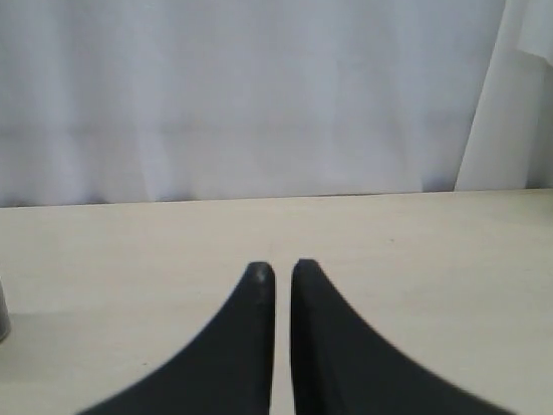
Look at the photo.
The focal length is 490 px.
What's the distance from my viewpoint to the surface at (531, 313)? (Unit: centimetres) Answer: 48.5 cm
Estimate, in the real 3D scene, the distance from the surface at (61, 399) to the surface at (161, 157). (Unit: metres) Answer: 0.383 m
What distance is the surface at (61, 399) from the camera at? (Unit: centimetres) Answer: 39.2 cm
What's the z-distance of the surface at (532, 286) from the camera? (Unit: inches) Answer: 20.7 in
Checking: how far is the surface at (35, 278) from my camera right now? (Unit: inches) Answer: 21.6 in
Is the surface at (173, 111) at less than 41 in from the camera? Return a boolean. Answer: True
